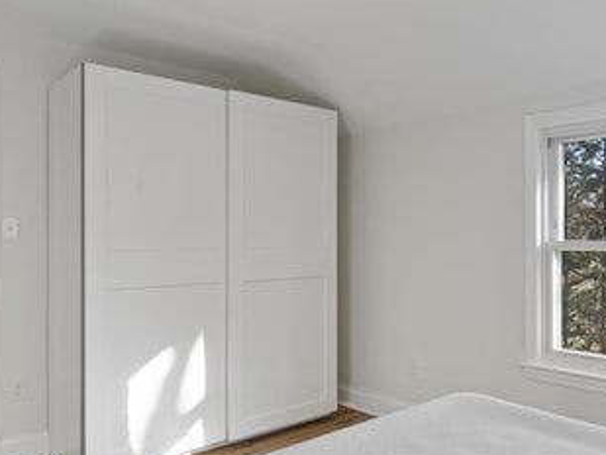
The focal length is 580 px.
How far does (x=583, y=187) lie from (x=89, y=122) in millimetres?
2549

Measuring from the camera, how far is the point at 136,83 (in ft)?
10.5

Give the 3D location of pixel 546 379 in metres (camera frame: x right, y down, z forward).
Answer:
(1.30, 0.81, 2.90)

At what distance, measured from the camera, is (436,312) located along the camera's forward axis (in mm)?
3528

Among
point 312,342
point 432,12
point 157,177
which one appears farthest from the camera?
point 312,342

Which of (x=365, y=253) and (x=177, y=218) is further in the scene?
(x=365, y=253)

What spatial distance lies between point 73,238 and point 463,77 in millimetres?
2219

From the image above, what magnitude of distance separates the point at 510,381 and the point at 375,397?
1.12m

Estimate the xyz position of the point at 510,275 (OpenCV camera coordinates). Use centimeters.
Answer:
(117, 27, 308)

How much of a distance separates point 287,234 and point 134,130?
1.08 m

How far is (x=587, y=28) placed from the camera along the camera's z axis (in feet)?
8.04

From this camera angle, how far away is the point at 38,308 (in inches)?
137

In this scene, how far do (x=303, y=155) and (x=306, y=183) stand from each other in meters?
0.18

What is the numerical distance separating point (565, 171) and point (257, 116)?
6.01 feet

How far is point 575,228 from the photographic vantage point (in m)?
2.91

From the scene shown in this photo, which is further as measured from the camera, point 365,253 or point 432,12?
point 365,253

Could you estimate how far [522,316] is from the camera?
3024mm

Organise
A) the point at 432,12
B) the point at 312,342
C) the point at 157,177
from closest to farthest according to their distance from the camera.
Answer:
the point at 432,12, the point at 157,177, the point at 312,342

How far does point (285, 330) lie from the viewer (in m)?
3.72

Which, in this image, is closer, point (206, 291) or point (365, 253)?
point (206, 291)

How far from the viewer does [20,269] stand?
3437 millimetres

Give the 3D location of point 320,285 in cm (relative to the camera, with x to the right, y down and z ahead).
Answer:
(14, 39, 389)

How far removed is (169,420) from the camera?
10.8ft
